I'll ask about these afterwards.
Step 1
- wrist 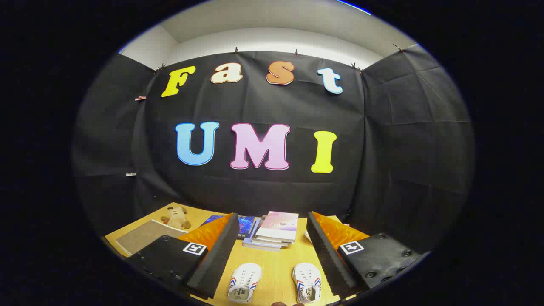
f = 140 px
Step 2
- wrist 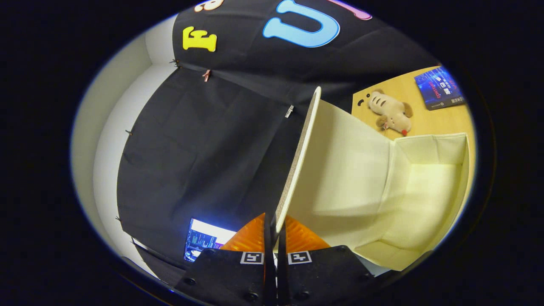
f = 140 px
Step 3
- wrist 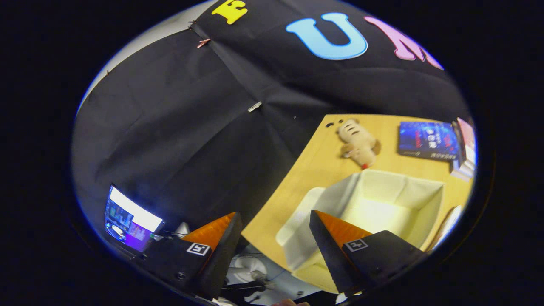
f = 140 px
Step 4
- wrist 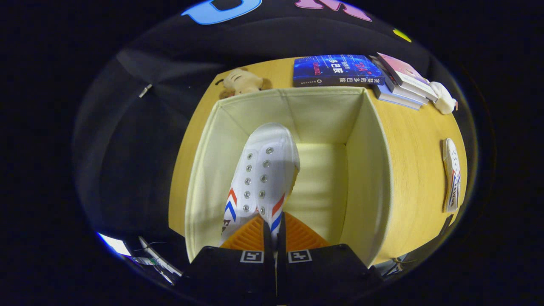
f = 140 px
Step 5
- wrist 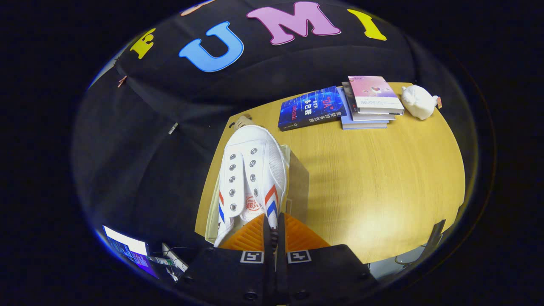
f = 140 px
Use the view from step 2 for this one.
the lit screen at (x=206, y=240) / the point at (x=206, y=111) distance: 996 mm
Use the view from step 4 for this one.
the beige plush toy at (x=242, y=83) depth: 347 mm
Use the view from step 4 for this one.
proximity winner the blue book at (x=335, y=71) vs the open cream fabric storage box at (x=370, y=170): the open cream fabric storage box
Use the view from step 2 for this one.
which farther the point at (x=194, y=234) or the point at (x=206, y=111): the point at (x=206, y=111)
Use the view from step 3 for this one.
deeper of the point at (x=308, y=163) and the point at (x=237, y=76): the point at (x=237, y=76)
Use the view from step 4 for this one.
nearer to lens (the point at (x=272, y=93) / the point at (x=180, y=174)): the point at (x=272, y=93)
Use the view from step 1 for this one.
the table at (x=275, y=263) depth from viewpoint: 379 mm
